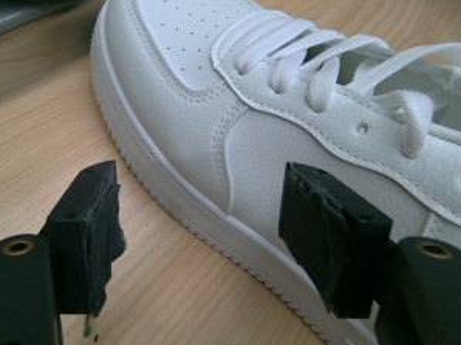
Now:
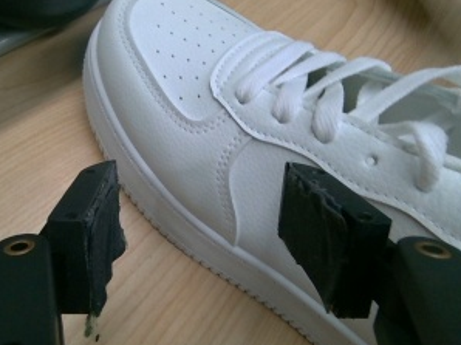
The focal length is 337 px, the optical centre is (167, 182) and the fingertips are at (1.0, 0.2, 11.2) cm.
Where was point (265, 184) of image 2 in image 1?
[259, 153]
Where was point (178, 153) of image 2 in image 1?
[177, 122]
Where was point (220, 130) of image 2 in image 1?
[218, 100]
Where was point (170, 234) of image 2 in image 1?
[167, 203]
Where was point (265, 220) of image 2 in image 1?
[258, 188]
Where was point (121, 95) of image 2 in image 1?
[126, 66]
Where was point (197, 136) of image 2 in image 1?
[196, 105]
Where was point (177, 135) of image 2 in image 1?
[177, 104]
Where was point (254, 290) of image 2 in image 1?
[253, 267]
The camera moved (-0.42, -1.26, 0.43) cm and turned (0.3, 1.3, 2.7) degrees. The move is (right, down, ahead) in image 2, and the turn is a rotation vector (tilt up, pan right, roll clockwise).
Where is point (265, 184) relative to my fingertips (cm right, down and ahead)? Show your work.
Match in image 1: (259, 153)
Lens distortion: small
Corrected for the turn = (259, 153) rotated by (-0.3, -1.3, -2.7) degrees = (249, 151)
Parallax in y = 151 - 184 = -33 px
Pixels from centre = 151 - 182 = -31 px
Depth = (focal length * move down - pixels from centre * move ahead) / parallax = (337 * (-1.26) - (-31) * 0.43) / (-33) = (-424.62 - (-13.33)) / (-33) = -411.29 / (-33) = 12.5 cm
Right of the camera = (x - centre x) * depth / focal length = (265 - 167) * 12.5 / 337 = 3.6 cm
Down from the camera = (y - centre y) * depth / focal length = (184 - 182) * 12.5 / 337 = 0.1 cm
Offset = (right, down, depth) - fingertips = (3.6, 0.1, 12.5) - (1.0, 0.2, 11.2) = (2.6, -0.1, 1.3) cm
Would the fingertips close on that exact spot? maybe
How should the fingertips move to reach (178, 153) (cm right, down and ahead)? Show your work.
Match in image 1: (177, 122)
Lens distortion: small
Corrected for the turn = (177, 122) rotated by (-0.3, -1.3, -2.7) degrees = (167, 124)
Parallax in y = 124 - 153 = -29 px
Pixels from centre = 124 - 182 = -58 px
Depth = (focal length * move down - pixels from centre * move ahead) / parallax = (337 * (-1.26) - (-58) * 0.43) / (-29) = (-424.62 - (-24.94)) / (-29) = -399.68 / (-29) = 13.8 cm
Right of the camera = (x - centre x) * depth / focal length = (178 - 167) * 13.8 / 337 = 0.5 cm
Down from the camera = (y - centre y) * depth / focal length = (153 - 182) * 13.8 / 337 = -1.2 cm
Offset = (right, down, depth) - fingertips = (0.5, -1.2, 13.8) - (1.0, 0.2, 11.2) = (-0.5, -1.4, 2.6) cm
Would the fingertips close on that exact spot? no
